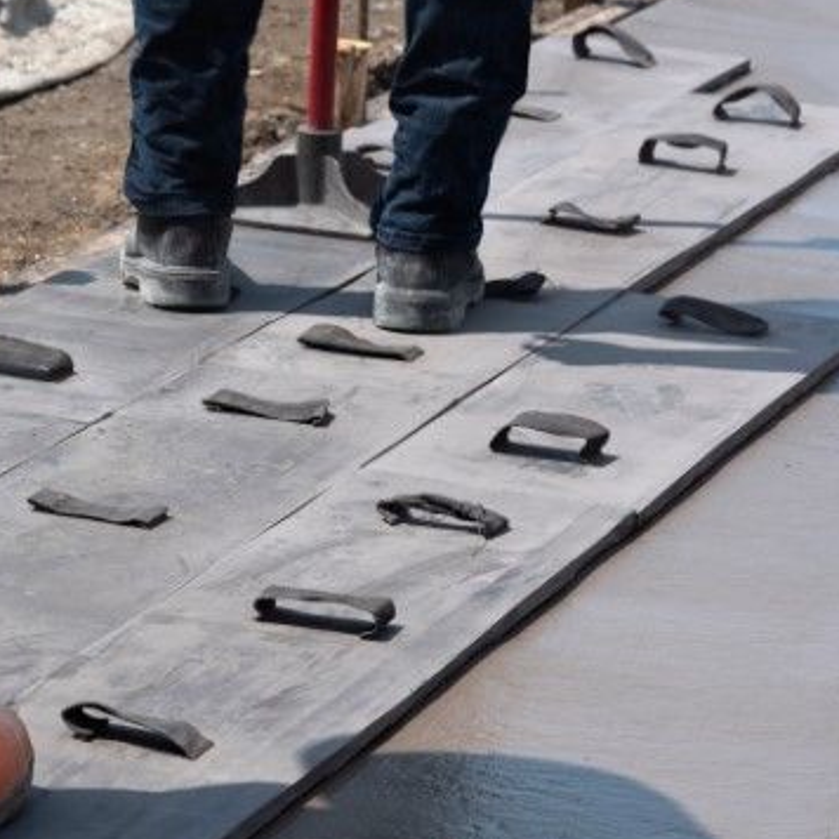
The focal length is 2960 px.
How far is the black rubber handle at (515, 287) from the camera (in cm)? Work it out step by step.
Edges: (483, 291), (546, 284)
Real size ≈ 11.5 cm
Size in pixels = √((546 - 483)² + (291 - 284)²) = 63 px
Distance from the camera = focal length · real size / size in pixels = 2960 · 11.5 / 63 = 540.3 cm
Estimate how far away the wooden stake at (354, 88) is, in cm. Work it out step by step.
Edges: (355, 38), (346, 128)
Real size ≈ 21.1 cm
Size in pixels = √((355 - 346)² + (128 - 38)²) = 90 px
Distance from the camera = focal length · real size / size in pixels = 2960 · 21.1 / 90 = 694.0 cm
